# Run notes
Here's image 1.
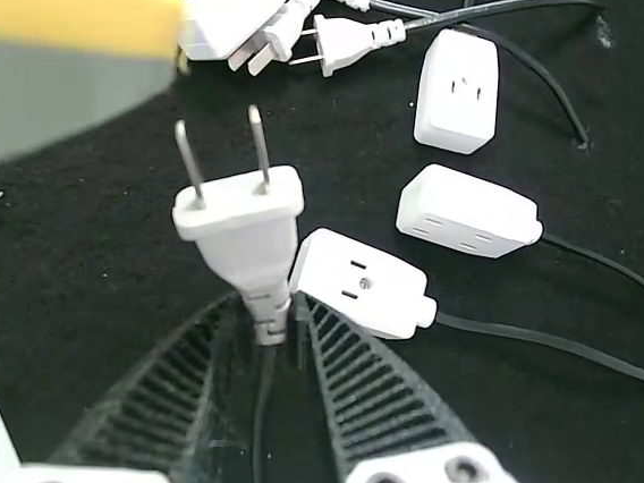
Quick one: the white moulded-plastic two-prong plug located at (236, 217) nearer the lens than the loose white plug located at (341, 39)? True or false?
True.
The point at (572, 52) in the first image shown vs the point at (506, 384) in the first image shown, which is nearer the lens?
point at (506, 384) in the first image shown
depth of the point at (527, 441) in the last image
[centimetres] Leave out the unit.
21.0
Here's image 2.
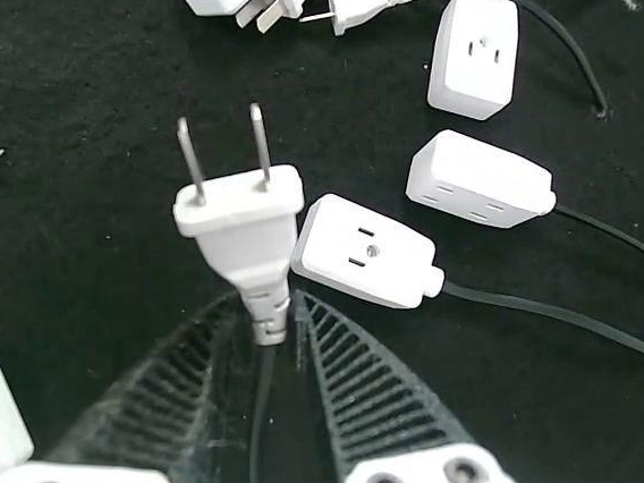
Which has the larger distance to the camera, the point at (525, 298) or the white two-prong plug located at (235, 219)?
point at (525, 298)
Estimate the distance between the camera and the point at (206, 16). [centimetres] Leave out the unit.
20.6
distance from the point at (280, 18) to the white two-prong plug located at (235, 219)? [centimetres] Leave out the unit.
14.1
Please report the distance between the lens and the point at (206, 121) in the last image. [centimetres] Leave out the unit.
19.9
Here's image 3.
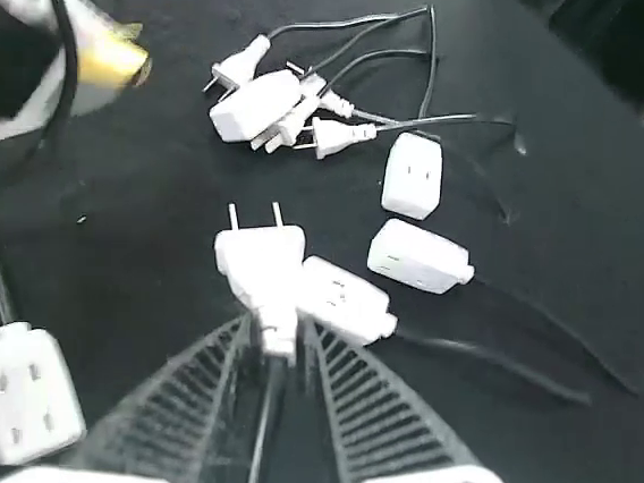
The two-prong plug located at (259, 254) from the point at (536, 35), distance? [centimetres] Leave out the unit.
35.1
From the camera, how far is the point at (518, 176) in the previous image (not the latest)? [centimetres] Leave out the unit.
19.5
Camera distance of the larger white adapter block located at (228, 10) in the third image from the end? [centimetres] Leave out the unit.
19.2
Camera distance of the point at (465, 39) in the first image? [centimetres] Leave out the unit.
22.6
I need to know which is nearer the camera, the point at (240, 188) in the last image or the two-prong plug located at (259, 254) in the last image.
two-prong plug located at (259, 254) in the last image
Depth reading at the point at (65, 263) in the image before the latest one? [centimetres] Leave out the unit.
18.0
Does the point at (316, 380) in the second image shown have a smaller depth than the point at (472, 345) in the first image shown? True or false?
True.
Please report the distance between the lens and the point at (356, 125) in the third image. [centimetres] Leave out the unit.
31.6
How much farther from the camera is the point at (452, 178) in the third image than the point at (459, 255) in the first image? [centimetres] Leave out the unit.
9.8
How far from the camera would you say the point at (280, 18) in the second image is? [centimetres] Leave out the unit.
21.2
